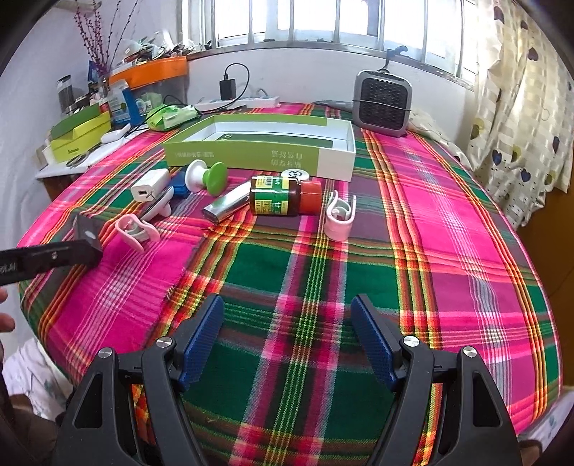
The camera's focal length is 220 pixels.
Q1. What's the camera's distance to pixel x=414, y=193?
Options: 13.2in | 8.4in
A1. 8.4in

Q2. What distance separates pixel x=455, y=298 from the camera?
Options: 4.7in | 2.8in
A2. 4.7in

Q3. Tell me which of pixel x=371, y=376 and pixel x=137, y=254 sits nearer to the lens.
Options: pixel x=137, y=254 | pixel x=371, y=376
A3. pixel x=371, y=376

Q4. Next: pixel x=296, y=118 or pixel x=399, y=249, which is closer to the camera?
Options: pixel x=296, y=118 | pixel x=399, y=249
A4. pixel x=399, y=249

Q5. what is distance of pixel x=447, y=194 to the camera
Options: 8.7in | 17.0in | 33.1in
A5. 8.7in

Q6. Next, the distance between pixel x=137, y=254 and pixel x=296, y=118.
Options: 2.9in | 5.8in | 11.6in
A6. 11.6in

